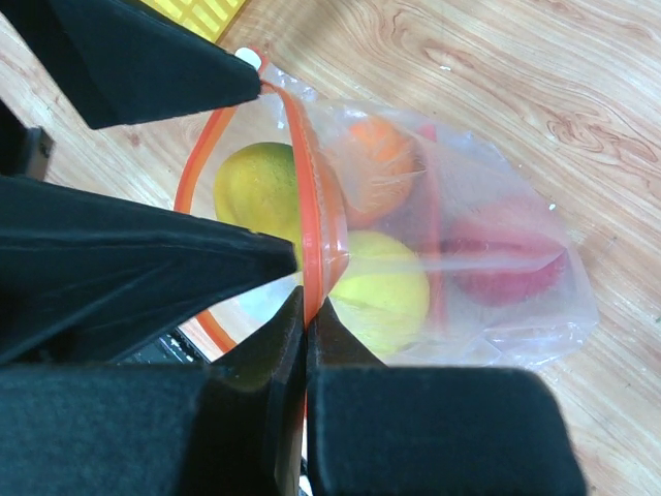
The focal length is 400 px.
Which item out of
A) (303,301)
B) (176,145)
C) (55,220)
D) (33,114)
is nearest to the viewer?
(55,220)

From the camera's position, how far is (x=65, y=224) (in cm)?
8.1

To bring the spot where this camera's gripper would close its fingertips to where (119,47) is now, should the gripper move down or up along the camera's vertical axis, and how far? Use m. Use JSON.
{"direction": "up", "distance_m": 0.093}

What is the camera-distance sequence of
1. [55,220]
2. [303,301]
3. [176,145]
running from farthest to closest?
[176,145]
[303,301]
[55,220]

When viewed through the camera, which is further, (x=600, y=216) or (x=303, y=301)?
(x=600, y=216)

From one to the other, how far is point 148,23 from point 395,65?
269 mm

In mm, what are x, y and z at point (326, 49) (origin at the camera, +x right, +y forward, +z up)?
(-1, 386, 189)

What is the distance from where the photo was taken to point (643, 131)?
12.09 inches

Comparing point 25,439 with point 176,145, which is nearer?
point 25,439

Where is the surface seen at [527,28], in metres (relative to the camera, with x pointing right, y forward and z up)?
(0.169, 0.337, 0.184)

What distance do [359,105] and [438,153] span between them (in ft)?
0.274

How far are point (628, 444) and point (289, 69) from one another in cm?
42.5

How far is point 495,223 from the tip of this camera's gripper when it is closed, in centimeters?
22.1

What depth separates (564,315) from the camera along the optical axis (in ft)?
1.013

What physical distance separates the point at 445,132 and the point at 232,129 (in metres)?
0.208

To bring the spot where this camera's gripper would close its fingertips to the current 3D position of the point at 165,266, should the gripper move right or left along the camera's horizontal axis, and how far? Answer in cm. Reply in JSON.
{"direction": "left", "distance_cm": 3.5}

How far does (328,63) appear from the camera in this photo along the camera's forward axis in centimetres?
38.4

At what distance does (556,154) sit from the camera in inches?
12.72

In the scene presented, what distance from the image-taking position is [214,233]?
0.103 m

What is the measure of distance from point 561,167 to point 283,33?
0.943 ft

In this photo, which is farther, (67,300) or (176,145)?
(176,145)

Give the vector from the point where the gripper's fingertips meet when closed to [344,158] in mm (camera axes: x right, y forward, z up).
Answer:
(19, 161, 86)

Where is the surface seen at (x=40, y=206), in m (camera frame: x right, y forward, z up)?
(-0.058, 0.080, 0.008)

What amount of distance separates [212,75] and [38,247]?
10.7 cm

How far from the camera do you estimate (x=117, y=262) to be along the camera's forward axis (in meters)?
0.095

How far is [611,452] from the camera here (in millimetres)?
297

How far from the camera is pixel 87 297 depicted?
99 mm
